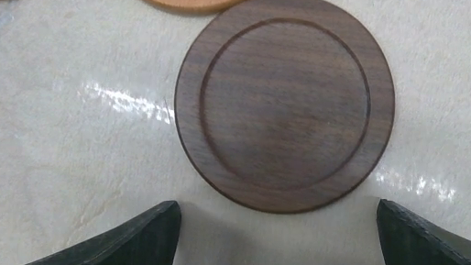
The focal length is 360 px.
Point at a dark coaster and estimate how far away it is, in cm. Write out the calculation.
Position in the image: (285, 98)
Endpoints: (175, 103), (393, 103)
Span in pixels = 393 - 175 = 218 px
True span ≈ 8.9 cm
Distance from the camera = focal length × true span / span in pixels = 360 × 8.9 / 218 = 14.7 cm
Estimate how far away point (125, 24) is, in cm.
15.4
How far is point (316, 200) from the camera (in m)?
0.146
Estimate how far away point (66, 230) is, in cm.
15.6
